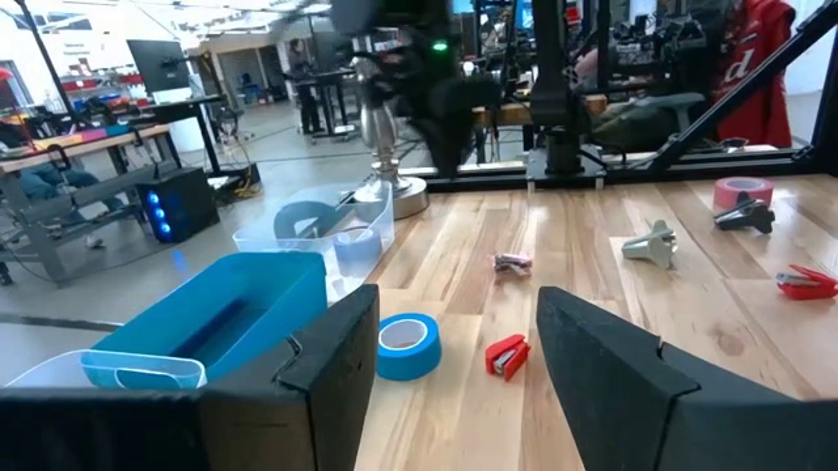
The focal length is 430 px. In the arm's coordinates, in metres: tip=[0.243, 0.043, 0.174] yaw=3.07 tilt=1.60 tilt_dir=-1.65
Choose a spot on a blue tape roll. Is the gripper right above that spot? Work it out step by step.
Blue tape roll: pixel (407, 343)
Spot straight below the gripper: below the picture
Error right in the picture ~ -0.042 m
Error up in the picture ~ 0.227 m
Picture right, in the arm's axes = (cos(yaw), sin(yaw)) = (cos(3.07), sin(3.07)) = (-0.997, 0.072)
Picture up, in the arm's axes = (-sin(yaw), cos(yaw)) = (-0.072, -0.997)
Move = error right * picture right + error up * picture up = -0.042 * (-0.997, 0.072) + 0.227 * (-0.072, -0.997) = (0.026, -0.229) m
Goal = tip + move = (0.243, 0.043) + (0.026, -0.229) = (0.269, -0.186) m
Length of the move = sqrt(0.026**2 + (-0.229)**2) = 0.230 m
Lined up (within 0.02 m)? 0.230 >= 0.02, so no
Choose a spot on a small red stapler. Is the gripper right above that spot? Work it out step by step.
Small red stapler: pixel (506, 353)
Spot straight below the gripper: below the picture
Error right in the picture ~ 0.039 m
Error up in the picture ~ 0.204 m
Picture right, in the arm's axes = (cos(yaw), sin(yaw)) = (cos(3.07), sin(3.07)) = (-0.997, 0.072)
Picture up, in the arm's axes = (-sin(yaw), cos(yaw)) = (-0.072, -0.997)
Move = error right * picture right + error up * picture up = 0.039 * (-0.997, 0.072) + 0.204 * (-0.072, -0.997) = (-0.054, -0.201) m
Goal = tip + move = (0.243, 0.043) + (-0.054, -0.201) = (0.189, -0.158) m
Length of the move = sqrt((-0.054)**2 + (-0.201)**2) = 0.208 m
Lined up (within 0.02 m)? 0.208 >= 0.02, so no
